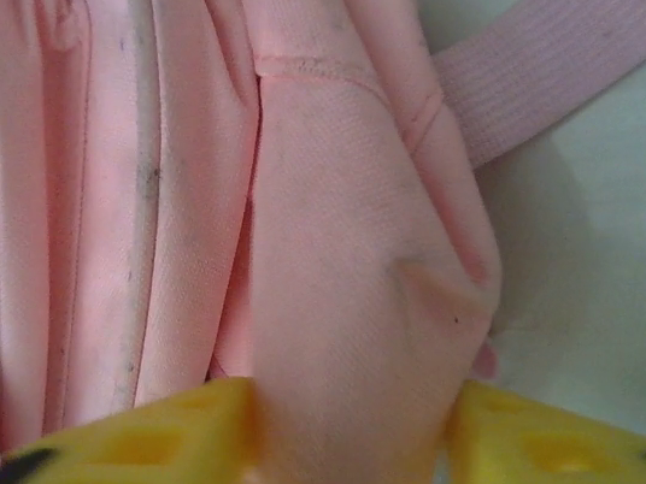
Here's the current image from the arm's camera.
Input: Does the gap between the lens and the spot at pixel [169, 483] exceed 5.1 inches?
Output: nope
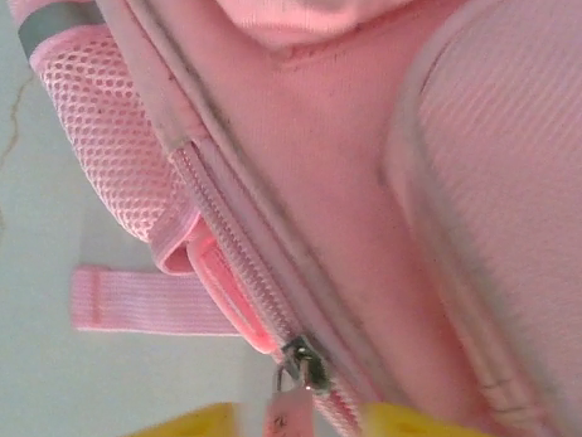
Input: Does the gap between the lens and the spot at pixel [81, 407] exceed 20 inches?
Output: nope
